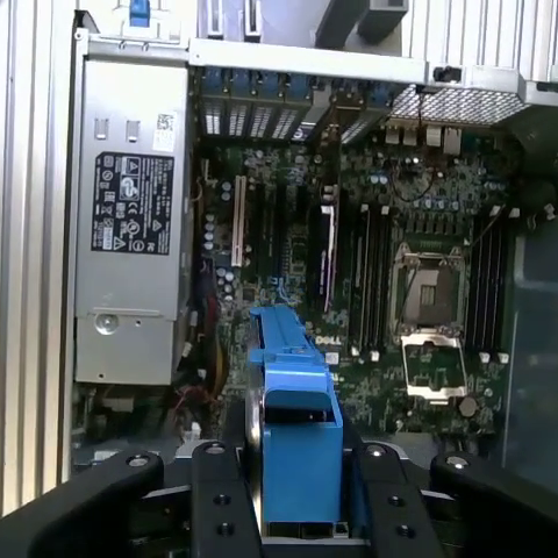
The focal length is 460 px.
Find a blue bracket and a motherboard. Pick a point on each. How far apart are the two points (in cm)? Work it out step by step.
Blue bracket: at (302, 452), depth: about 12.1 cm
Motherboard: at (378, 237), depth: about 44.9 cm
Gap in the image plane: about 14.3 cm
Depth gap = 44.9 - 12.1 = 32.8 cm
Straight-line distance = sqrt(gap in the image plane^2 + depth gap^2) = sqrt(14.3^2 + 32.8^2) = 35.8 cm
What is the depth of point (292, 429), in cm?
12.2
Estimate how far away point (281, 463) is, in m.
0.12
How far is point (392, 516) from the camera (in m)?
0.09
